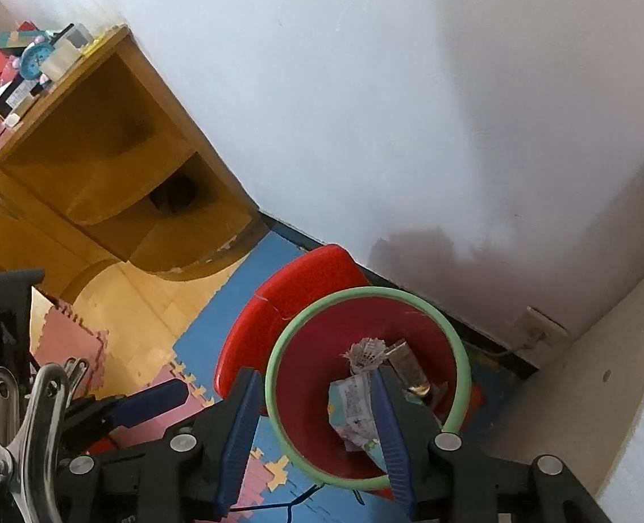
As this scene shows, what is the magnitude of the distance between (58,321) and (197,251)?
92.7 centimetres

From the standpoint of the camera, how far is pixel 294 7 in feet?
0.926

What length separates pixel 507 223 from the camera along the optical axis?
1.184 ft

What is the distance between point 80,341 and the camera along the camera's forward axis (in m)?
1.190

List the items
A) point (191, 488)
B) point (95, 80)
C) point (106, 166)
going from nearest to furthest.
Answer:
point (191, 488), point (95, 80), point (106, 166)

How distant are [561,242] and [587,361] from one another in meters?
0.133

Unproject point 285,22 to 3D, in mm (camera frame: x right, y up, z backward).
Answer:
(-38, 256, -310)

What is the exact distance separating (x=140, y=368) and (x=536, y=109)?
4.083ft

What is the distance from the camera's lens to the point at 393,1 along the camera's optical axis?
22.0 cm

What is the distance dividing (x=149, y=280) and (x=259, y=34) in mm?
1091

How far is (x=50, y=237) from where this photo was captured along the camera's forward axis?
1.023 meters

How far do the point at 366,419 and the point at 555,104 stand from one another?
450mm

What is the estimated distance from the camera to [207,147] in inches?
31.20

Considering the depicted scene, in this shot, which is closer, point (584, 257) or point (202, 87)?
point (584, 257)

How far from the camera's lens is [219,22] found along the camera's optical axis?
361mm

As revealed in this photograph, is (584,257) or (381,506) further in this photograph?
(381,506)

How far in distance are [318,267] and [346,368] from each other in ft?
0.558

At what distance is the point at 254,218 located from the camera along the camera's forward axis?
1.036 metres

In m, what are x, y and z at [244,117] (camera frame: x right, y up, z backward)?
(-0.133, 0.253, -0.569)

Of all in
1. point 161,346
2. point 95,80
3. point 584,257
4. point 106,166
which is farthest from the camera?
point 161,346

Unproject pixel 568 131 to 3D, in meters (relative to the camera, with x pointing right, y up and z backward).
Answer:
(0.192, 0.105, -0.212)

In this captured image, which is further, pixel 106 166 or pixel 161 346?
pixel 161 346

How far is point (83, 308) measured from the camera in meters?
1.296
